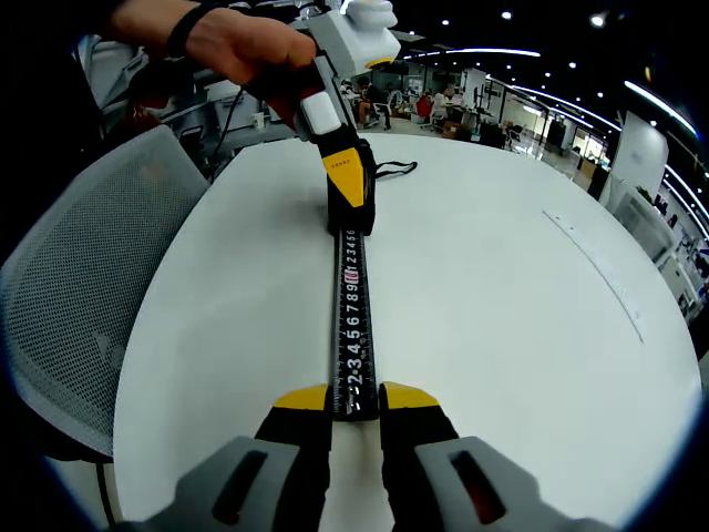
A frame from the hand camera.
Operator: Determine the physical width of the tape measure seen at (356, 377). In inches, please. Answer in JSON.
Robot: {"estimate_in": 1}
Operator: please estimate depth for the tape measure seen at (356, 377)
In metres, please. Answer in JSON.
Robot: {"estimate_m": 0.12}
